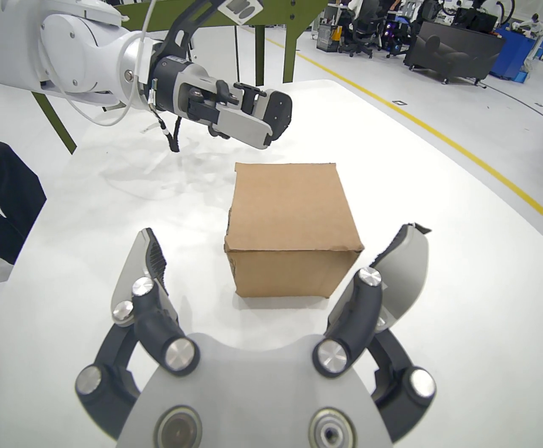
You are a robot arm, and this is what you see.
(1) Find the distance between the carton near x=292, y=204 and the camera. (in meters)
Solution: 0.137
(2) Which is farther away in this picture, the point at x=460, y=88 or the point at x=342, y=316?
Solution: point at x=460, y=88
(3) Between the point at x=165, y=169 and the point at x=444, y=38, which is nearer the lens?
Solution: point at x=165, y=169
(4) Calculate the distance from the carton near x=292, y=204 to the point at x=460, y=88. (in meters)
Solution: 3.837
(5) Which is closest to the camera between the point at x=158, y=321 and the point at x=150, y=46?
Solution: point at x=158, y=321
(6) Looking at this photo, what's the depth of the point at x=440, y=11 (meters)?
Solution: 2.527
